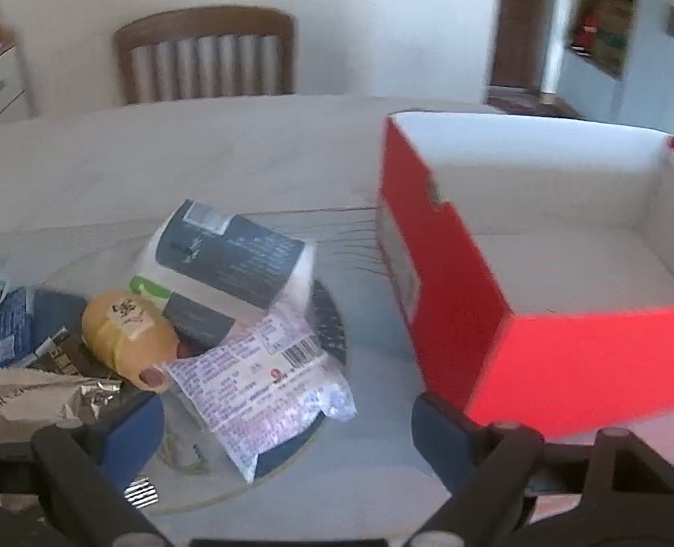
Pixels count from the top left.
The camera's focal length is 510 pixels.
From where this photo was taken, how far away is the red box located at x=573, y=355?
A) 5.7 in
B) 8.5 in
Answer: B
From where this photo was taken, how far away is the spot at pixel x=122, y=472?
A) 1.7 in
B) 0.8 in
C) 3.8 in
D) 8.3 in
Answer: C
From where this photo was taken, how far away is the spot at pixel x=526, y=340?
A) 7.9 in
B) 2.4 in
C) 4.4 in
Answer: A
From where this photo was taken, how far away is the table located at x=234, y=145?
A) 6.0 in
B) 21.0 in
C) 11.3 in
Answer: B
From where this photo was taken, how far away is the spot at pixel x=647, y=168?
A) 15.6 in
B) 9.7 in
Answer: A
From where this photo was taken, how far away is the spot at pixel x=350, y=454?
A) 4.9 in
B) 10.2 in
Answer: B
